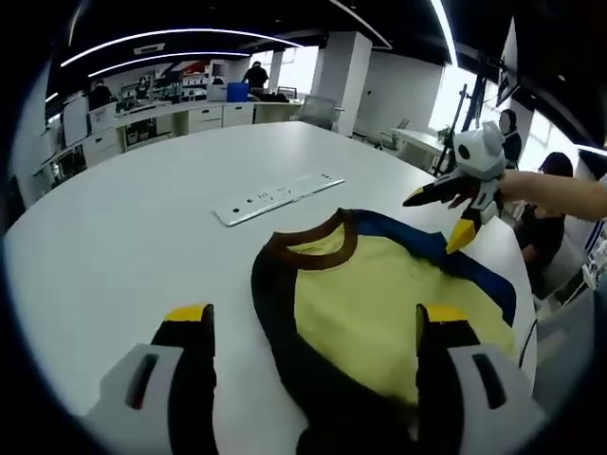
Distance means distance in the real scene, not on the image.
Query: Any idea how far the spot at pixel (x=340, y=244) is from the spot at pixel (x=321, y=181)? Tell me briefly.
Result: Approximately 196 mm.
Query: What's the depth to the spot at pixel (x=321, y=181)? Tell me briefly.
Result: Around 425 mm.
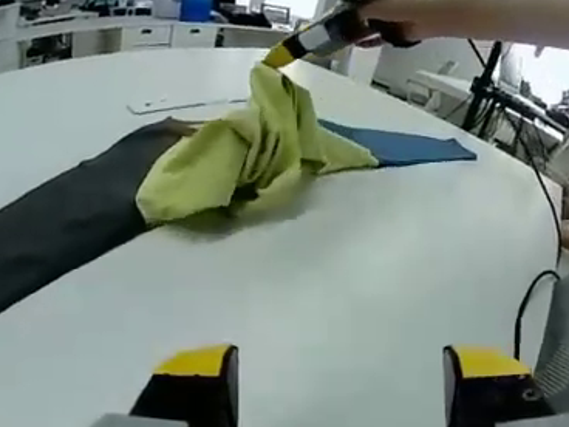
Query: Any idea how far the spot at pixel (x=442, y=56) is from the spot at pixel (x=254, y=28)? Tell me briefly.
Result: Approximately 3241 mm.
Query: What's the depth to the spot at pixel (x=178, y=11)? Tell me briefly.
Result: Around 2268 mm.
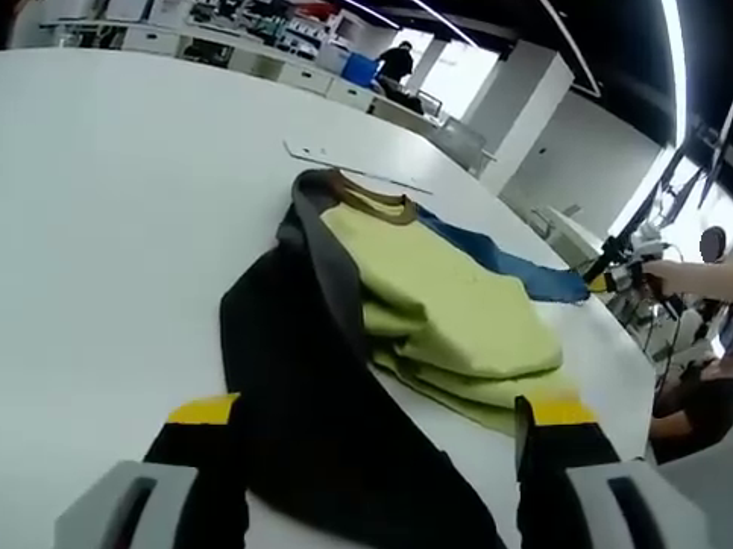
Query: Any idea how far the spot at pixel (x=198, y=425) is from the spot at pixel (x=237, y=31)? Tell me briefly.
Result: Approximately 5255 mm.
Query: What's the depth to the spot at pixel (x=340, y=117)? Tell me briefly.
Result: Around 757 mm.
